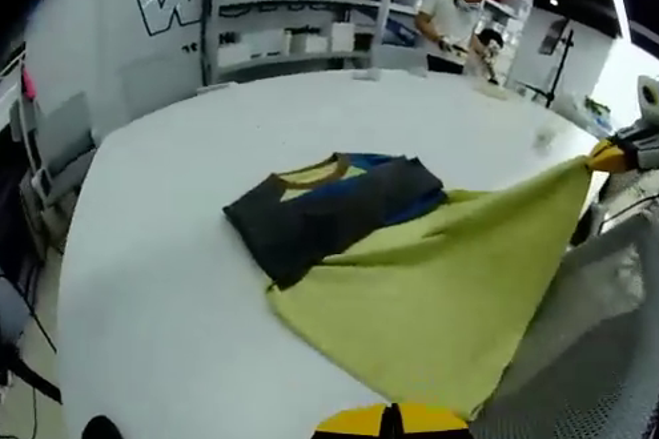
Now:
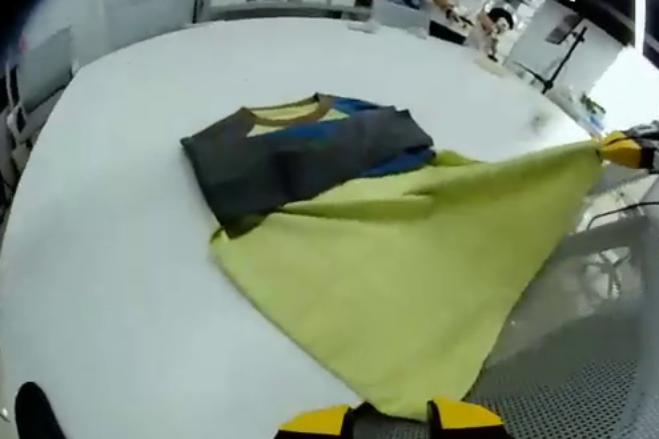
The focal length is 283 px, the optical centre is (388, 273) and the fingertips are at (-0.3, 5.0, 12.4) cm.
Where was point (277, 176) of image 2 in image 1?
[313, 234]
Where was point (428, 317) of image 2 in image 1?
[455, 339]
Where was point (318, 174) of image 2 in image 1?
[348, 229]
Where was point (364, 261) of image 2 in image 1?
[396, 298]
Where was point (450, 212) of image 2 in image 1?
[464, 245]
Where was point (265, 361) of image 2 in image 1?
[323, 389]
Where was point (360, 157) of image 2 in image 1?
[381, 209]
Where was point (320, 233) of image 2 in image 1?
[356, 278]
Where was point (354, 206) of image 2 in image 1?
[382, 253]
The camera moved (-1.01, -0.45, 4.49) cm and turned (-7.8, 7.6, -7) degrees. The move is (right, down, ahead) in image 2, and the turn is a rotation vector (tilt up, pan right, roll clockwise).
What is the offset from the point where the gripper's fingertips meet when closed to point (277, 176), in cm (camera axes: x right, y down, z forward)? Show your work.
Same point in image 1: (313, 234)
Lens distortion: too large to triangulate
Depth by eye ≈ 24.2 cm
Right of the camera ≈ -10.5 cm
Down from the camera ≈ -9.2 cm
Offset = (right, down, depth) - fingertips = (-10.5, -9.2, 24.2) - (-0.3, 5.0, 12.4) = (-10.2, -14.2, 11.8) cm
If I closed now, would that point be between the fingertips? no
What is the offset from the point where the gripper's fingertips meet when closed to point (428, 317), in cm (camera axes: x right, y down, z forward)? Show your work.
Same point in image 1: (455, 339)
Lens distortion: too large to triangulate
Depth by eye ≈ 24.1 cm
Right of the camera = (x - centre x) * depth / focal length = (428 - 388) * 24.1 / 283 = 3.4 cm
Down from the camera = (y - centre y) * depth / focal length = (317 - 273) * 24.1 / 283 = 3.7 cm
Offset = (right, down, depth) - fingertips = (3.4, 3.7, 24.1) - (-0.3, 5.0, 12.4) = (3.7, -1.3, 11.7) cm
If I closed now, would that point be between the fingertips? no
